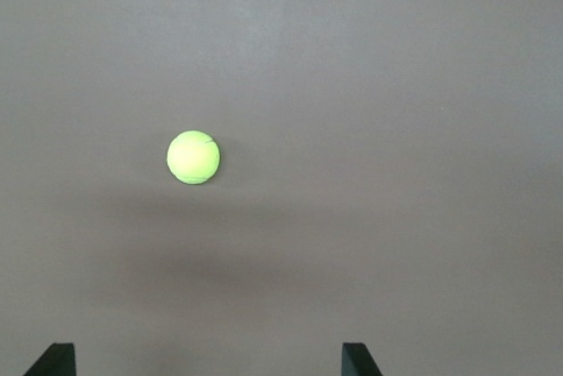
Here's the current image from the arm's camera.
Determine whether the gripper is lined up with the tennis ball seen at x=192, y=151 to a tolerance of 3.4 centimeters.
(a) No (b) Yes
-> (a)
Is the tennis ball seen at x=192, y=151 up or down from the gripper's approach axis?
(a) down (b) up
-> (b)
